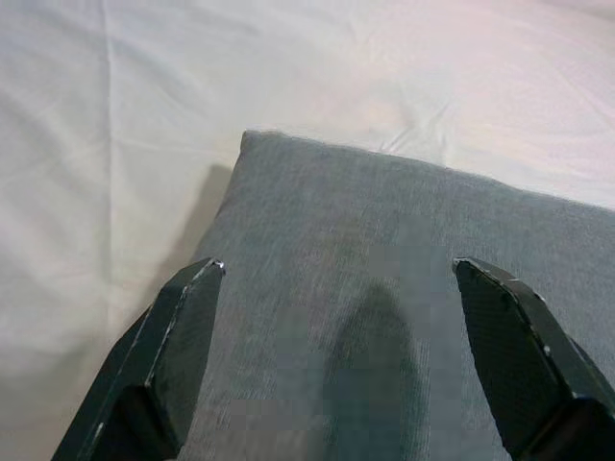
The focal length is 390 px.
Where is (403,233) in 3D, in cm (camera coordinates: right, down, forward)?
(3.5, 0.1, 14.6)

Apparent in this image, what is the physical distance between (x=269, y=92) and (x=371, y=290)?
291 mm

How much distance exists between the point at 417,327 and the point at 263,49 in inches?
14.76

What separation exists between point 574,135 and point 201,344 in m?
0.508

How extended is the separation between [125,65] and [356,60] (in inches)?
9.47

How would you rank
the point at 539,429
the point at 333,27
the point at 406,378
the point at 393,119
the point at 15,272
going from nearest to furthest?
the point at 539,429, the point at 406,378, the point at 15,272, the point at 393,119, the point at 333,27

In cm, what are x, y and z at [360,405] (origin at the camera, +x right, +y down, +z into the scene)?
(1.4, 4.9, 10.9)

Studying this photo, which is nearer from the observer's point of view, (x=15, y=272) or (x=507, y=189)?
(x=507, y=189)

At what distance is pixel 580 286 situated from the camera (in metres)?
0.139

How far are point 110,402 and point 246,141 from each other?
158 mm

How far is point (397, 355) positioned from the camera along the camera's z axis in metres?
0.116

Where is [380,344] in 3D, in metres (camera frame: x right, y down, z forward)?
(0.021, 0.034, 0.119)

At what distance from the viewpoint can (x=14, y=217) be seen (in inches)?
10.12

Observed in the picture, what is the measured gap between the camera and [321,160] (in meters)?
0.182

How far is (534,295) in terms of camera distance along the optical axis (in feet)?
0.271

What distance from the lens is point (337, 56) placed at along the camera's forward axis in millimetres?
434

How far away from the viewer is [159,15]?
41.8cm

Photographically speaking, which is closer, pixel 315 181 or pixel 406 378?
pixel 406 378

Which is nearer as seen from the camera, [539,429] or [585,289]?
[539,429]

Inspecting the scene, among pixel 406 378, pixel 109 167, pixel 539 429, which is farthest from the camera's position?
pixel 109 167

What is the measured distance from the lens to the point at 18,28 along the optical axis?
1.221ft

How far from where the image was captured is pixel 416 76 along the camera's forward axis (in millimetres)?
445

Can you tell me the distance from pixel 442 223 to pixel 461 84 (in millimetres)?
374
